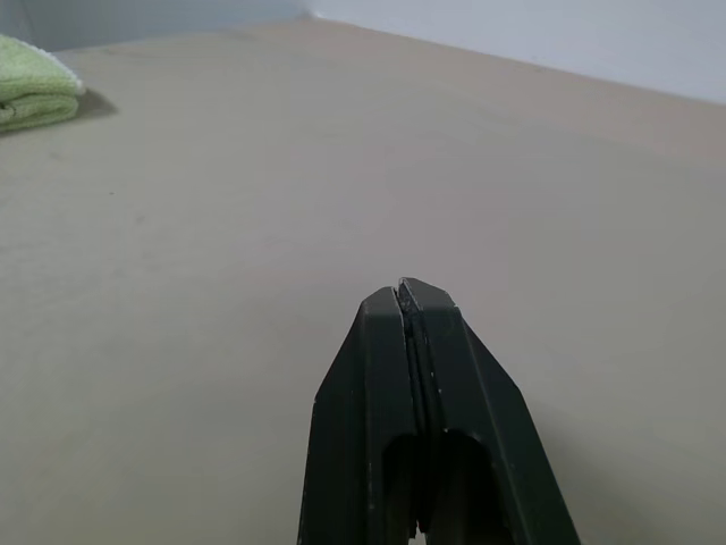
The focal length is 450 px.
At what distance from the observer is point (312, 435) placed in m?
0.061

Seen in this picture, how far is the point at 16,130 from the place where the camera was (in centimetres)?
36.2

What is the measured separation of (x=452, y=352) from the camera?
0.067m

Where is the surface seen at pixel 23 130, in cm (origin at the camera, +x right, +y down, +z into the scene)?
(-27.3, -11.7, 36.2)

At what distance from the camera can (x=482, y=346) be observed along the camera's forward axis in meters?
0.070

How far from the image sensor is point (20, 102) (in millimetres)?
345

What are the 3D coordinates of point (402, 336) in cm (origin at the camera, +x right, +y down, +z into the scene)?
(0.7, 1.0, 7.1)

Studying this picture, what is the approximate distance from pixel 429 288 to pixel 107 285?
17.9 cm

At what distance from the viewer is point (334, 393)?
65 mm

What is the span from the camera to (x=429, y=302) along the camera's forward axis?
0.078 metres

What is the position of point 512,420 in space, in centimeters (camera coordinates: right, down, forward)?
(2.1, 2.0, 6.1)

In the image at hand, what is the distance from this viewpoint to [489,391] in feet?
0.209

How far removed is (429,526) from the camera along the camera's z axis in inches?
2.54
